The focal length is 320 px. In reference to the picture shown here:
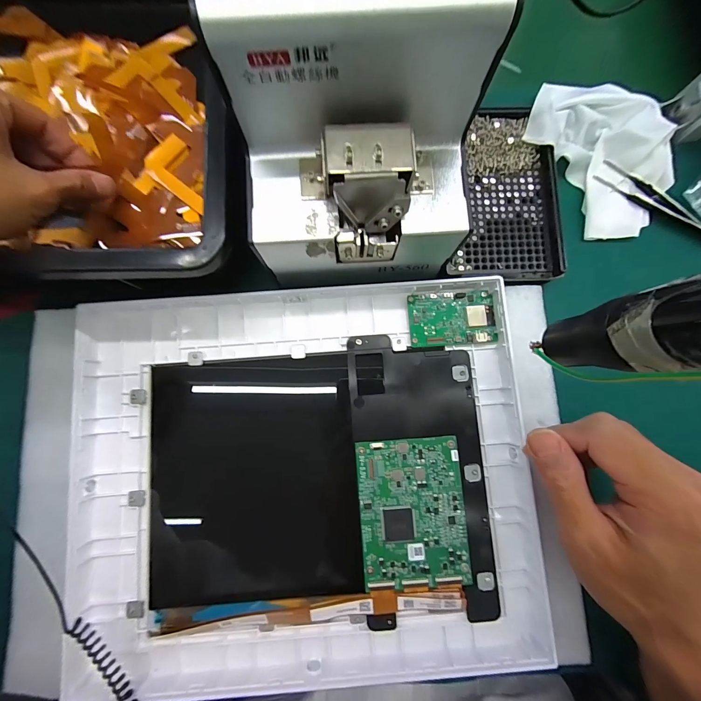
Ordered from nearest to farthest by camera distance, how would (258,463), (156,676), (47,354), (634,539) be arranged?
1. (634,539)
2. (156,676)
3. (47,354)
4. (258,463)

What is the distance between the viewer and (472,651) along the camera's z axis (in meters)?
0.21

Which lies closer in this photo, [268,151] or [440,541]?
[268,151]

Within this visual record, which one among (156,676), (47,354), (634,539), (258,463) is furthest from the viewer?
(258,463)

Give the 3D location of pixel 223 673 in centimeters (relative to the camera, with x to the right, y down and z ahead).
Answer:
(-8.2, 20.8, 20.4)

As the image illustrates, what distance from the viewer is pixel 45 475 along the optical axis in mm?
241

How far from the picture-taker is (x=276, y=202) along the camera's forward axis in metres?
0.18

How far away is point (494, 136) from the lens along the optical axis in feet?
0.83

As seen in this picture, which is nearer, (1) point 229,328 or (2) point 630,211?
(1) point 229,328

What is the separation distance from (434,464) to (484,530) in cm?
5.6

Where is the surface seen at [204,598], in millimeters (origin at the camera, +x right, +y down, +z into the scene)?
(-132, 224, 286)

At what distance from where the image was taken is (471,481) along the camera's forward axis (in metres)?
0.22

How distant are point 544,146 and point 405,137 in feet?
0.54

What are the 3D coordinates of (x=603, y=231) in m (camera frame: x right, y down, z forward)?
(0.206, -0.096, 0.257)

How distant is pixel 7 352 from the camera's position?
0.725 ft

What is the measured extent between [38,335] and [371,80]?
291 millimetres

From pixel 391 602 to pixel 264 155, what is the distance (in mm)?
287

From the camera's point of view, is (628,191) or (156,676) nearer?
(156,676)

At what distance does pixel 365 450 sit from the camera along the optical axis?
21.9 centimetres

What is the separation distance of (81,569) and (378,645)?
202 millimetres

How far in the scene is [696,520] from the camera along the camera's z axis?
14.2 cm

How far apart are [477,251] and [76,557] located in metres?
0.35

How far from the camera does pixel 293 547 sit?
15.96 inches
